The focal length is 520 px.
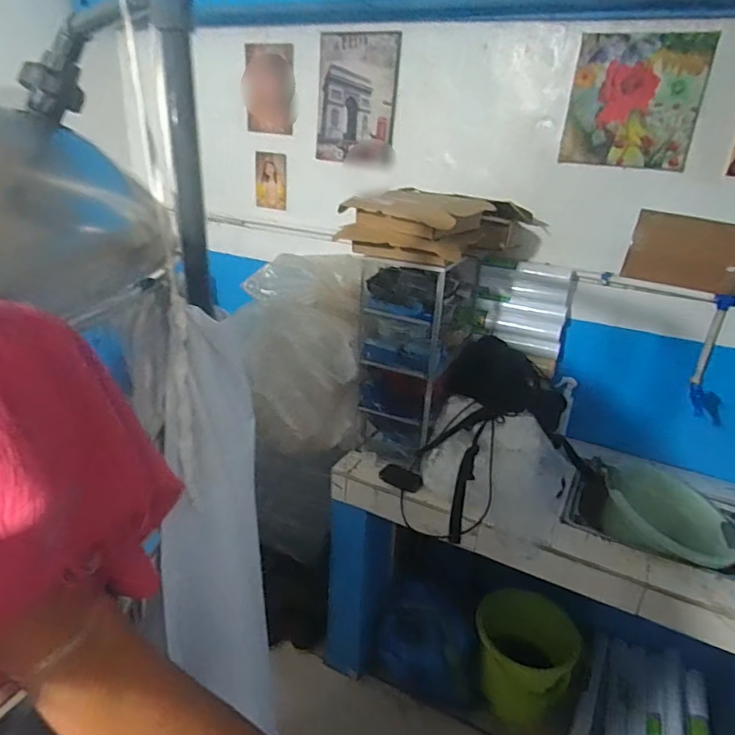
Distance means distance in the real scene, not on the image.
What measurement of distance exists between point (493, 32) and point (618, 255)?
779 mm

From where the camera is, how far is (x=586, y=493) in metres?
1.826

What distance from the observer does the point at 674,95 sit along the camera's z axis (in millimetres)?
1456

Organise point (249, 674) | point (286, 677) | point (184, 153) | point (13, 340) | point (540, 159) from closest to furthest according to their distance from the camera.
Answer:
1. point (13, 340)
2. point (184, 153)
3. point (249, 674)
4. point (540, 159)
5. point (286, 677)

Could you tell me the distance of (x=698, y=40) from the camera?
54.67 inches

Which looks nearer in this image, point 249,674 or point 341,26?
point 249,674

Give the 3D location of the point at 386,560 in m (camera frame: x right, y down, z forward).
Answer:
(0.069, 0.701, 1.900)

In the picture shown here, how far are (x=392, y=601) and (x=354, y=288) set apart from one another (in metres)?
1.122

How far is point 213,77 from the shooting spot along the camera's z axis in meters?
1.948

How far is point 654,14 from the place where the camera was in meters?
1.384

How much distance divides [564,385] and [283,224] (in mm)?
1265

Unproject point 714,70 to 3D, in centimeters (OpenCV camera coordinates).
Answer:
(93.5, -80.1, 141.3)

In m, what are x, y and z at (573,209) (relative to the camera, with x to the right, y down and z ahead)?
(0.657, -0.503, 1.672)

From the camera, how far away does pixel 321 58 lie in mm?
1821

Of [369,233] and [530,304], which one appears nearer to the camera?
[369,233]

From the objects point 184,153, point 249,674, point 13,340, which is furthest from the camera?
point 249,674

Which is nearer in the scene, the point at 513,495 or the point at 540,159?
the point at 513,495

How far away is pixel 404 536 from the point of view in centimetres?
187.5

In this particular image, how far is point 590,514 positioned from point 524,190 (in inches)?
43.99

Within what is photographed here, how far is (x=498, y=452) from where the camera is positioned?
1.472 metres

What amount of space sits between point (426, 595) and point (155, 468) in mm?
1704

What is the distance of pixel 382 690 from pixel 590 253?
5.308 ft

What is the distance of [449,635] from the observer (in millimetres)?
1810
